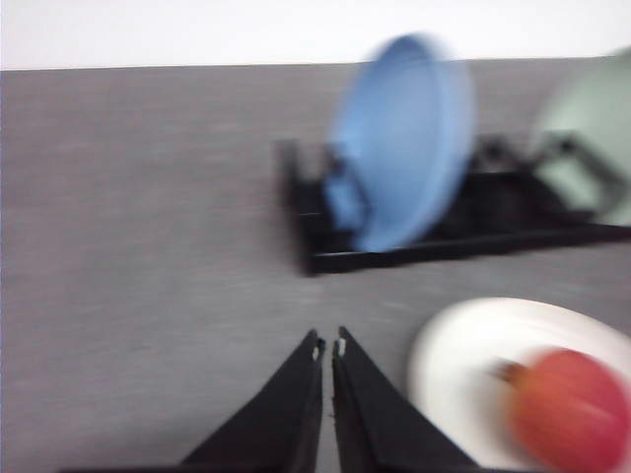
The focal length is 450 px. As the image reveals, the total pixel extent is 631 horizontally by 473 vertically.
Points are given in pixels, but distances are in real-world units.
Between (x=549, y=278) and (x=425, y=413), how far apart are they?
0.703 ft

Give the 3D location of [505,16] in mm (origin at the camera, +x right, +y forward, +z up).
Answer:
(322, 819, 400)

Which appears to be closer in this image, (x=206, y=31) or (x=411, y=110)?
(x=411, y=110)

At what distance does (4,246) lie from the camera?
42.2 centimetres

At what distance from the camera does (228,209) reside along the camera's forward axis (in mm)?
485

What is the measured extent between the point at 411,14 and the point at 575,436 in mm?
710

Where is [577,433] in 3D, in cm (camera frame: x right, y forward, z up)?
(14.5, 26.3, -11.6)

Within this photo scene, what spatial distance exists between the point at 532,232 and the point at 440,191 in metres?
0.18

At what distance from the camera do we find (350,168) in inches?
18.95

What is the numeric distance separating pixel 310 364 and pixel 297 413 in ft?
0.07

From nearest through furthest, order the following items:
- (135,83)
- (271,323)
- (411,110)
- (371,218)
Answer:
1. (271,323)
2. (411,110)
3. (371,218)
4. (135,83)

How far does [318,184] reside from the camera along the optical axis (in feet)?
1.57

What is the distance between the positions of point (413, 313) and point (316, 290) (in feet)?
0.29

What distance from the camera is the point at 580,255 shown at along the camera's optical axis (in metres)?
0.47

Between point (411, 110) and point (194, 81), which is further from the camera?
point (194, 81)

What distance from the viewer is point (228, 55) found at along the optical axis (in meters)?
0.73

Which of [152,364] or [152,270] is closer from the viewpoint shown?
[152,364]

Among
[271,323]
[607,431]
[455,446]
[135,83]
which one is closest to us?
[455,446]

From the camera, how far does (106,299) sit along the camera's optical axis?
387mm

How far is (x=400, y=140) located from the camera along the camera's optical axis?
1.401ft

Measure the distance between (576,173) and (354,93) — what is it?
0.26 metres

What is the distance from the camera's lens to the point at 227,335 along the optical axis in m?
0.37

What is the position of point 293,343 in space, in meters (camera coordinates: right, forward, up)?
(-0.029, 0.368, -0.089)
